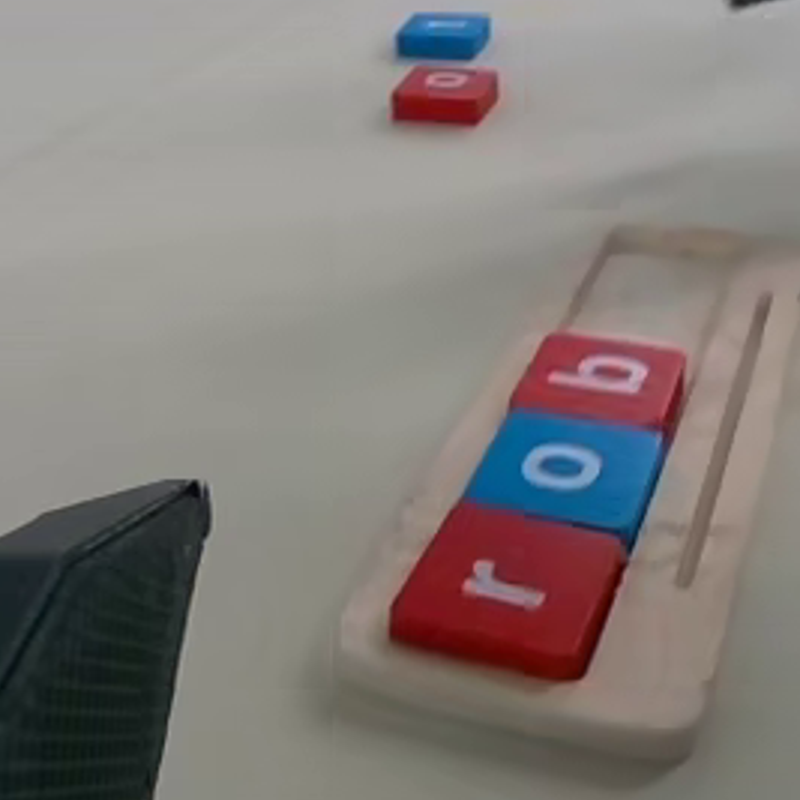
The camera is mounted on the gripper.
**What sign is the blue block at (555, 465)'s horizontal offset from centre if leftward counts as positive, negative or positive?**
negative

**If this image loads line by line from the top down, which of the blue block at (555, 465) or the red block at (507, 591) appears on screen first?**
the blue block

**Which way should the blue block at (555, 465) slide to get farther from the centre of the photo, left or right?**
right

